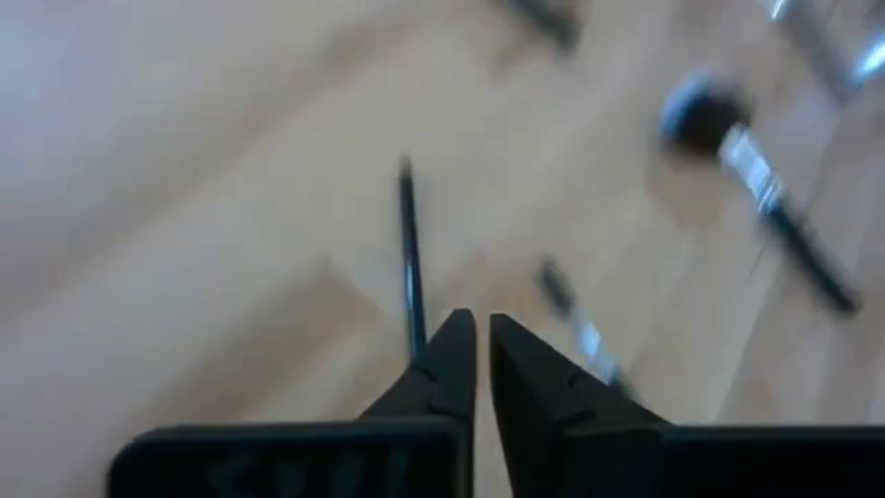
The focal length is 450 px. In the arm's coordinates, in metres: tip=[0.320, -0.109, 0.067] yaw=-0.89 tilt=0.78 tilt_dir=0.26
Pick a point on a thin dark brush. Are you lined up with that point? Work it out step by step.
Thin dark brush: pixel (410, 263)
Where the gripper would land if lowered vertically: (410, 359)
Gap right in the image ≈ -0.001 m
Gap up in the image ≈ 0.037 m
Image right, in the arm's axes = (cos(yaw), sin(yaw)) = (cos(-0.89), sin(-0.89)) = (0.629, -0.777)
Image up, in the arm's axes = (-sin(yaw), cos(yaw)) = (0.777, 0.629)
Move = gap right × image right + gap up × image up = -0.001 × (0.629, -0.777) + 0.037 × (0.777, 0.629) = (0.028, 0.024) m
Target = tip + move = (0.320, -0.109) + (0.028, 0.024) = (0.348, -0.085) m
Distance to move = √(0.028² + 0.024²) = 0.037 m
Lined up (within 0.02 m)? 0.037 ≥ 0.02, so no
